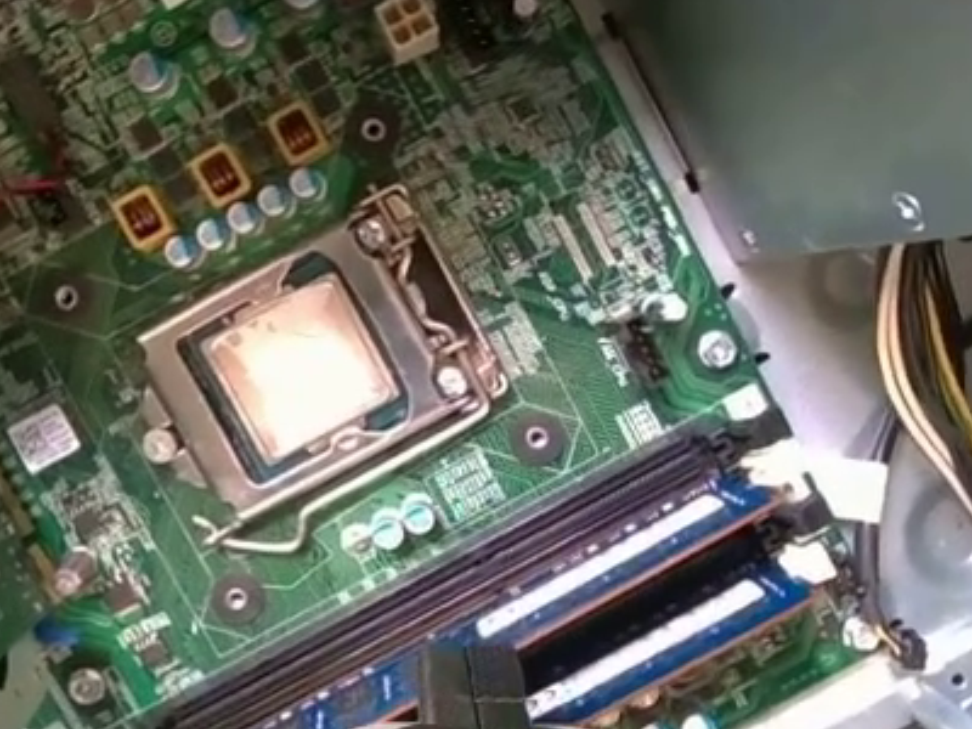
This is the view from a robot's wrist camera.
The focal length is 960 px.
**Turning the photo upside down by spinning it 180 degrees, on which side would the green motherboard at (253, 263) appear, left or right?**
Right.

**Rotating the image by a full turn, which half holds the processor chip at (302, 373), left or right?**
Left.

